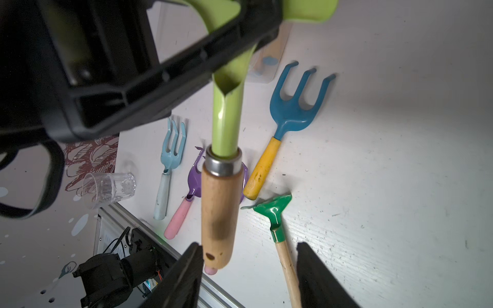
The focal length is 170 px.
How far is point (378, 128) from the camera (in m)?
0.22
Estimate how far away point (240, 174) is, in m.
0.10
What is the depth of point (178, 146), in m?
0.39
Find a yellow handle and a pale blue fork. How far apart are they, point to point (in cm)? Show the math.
Yellow handle: at (262, 168), depth ≈ 27.0 cm
Pale blue fork: at (170, 158), depth ≈ 39.4 cm
Gap in the image plane ≈ 19.9 cm
Depth gap = 39.4 - 27.0 = 12.4 cm
Total distance = sqrt(gap in the image plane^2 + depth gap^2) = sqrt(19.9^2 + 12.4^2) = 23.4 cm
